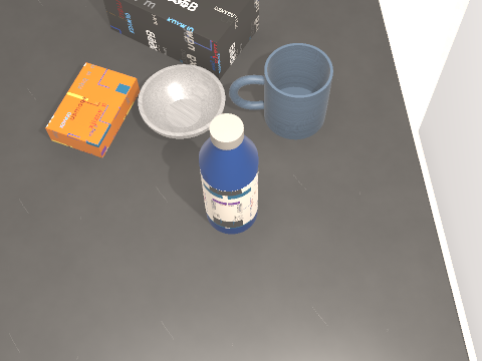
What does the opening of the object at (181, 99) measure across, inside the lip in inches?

3.6

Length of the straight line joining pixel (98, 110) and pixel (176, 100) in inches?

3.7

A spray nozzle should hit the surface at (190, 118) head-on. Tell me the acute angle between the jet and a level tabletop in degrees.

89

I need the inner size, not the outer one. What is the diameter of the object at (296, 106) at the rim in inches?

2.6

